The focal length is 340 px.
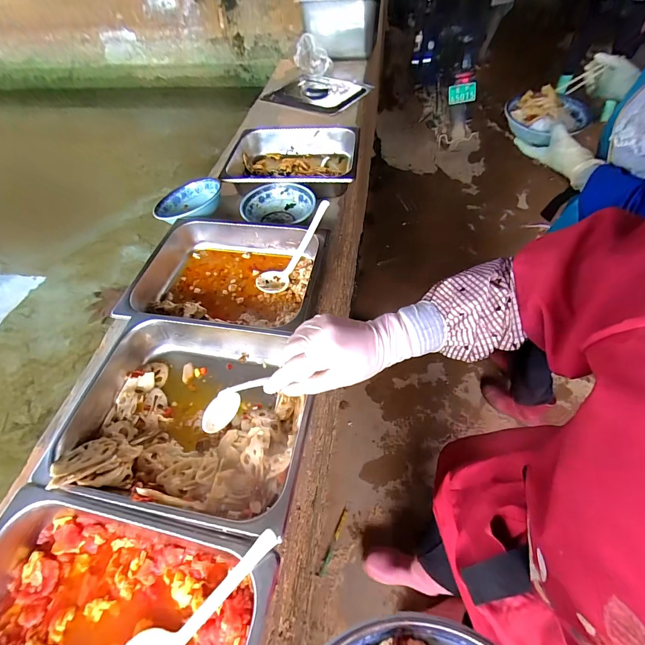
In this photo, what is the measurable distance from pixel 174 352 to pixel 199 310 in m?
0.08

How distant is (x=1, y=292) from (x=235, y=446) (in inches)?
62.42

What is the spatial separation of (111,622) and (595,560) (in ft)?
1.51

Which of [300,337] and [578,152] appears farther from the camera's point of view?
[578,152]

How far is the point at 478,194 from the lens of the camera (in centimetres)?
251.5

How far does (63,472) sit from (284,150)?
3.059 ft

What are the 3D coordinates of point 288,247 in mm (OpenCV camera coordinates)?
(-69, -154, 703)

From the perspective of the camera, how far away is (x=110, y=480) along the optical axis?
1.373 feet

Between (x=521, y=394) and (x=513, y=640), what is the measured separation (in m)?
1.02

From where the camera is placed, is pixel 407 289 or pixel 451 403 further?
pixel 407 289

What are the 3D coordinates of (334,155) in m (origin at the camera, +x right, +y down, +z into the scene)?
(0.034, -0.484, 0.990)

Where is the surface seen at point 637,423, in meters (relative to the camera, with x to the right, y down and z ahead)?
(0.165, 0.053, 0.179)

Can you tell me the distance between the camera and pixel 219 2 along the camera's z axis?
2.11m

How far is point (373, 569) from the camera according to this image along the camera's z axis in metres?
1.06

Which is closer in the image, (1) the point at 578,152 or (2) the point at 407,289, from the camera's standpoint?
(1) the point at 578,152

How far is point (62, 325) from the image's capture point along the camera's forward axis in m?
1.35

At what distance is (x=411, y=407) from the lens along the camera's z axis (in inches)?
58.46

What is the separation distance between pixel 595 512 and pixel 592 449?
0.03m

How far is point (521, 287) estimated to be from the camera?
0.36m

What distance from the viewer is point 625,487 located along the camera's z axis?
0.582 ft

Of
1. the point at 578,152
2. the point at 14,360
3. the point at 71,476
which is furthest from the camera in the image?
the point at 14,360

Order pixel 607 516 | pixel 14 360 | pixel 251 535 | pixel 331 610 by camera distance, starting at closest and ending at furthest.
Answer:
pixel 607 516
pixel 251 535
pixel 331 610
pixel 14 360

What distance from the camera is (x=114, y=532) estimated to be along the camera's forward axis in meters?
0.41
